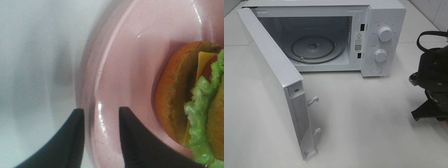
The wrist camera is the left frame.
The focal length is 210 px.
**Question:** How far ahead of your fingertips is the burger @ x=200, y=109, counting only the way the gripper faces?
a) 2.3cm
b) 4.0cm
**Answer:** b) 4.0cm

**Question:** How far ahead of your fingertips is the round pink plate @ x=133, y=59, counting only the way the gripper faces?
a) 6.2cm
b) 0.8cm
c) 3.1cm
d) 1.6cm
**Answer:** a) 6.2cm

**Question:** Which way is the round pink plate @ x=133, y=59 from the gripper, left or right?
a) left
b) right
**Answer:** b) right

**Question:** In the photo, does the burger @ x=200, y=109 appear to the left of the hand?
a) Yes
b) No
**Answer:** b) No

